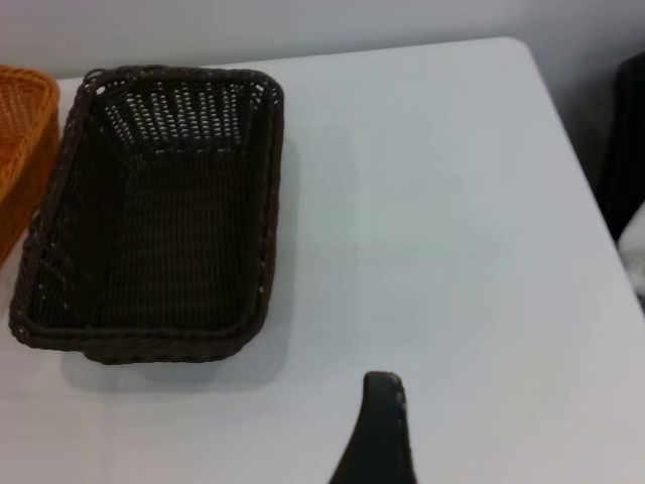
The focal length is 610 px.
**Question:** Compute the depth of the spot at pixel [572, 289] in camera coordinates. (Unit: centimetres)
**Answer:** 56.2 centimetres

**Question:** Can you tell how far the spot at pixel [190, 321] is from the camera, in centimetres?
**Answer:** 56.5 centimetres

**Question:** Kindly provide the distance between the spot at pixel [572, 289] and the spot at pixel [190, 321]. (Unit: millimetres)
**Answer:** 350 millimetres

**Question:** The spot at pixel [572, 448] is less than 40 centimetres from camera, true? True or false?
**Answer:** false

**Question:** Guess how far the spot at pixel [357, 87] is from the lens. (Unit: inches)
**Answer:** 28.4 inches

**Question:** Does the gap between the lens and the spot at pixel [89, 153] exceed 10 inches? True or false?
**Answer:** true

